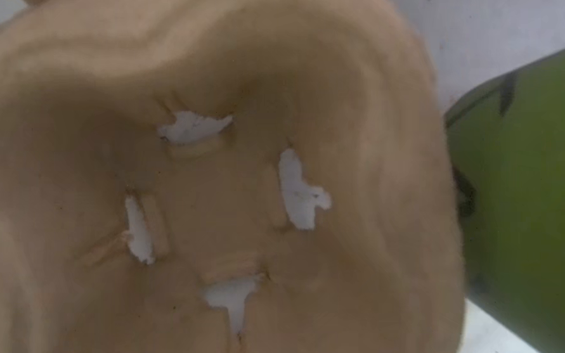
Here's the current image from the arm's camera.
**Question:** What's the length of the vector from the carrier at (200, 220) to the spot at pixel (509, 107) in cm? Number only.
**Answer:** 8.1

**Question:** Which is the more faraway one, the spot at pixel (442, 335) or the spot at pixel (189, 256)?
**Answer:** spot at pixel (189, 256)

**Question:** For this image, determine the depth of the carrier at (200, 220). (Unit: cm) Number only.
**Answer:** 12.4

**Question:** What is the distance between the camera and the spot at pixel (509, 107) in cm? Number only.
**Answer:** 9.9

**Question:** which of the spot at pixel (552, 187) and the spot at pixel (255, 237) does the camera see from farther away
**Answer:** spot at pixel (255, 237)

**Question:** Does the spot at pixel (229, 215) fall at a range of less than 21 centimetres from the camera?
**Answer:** Yes.

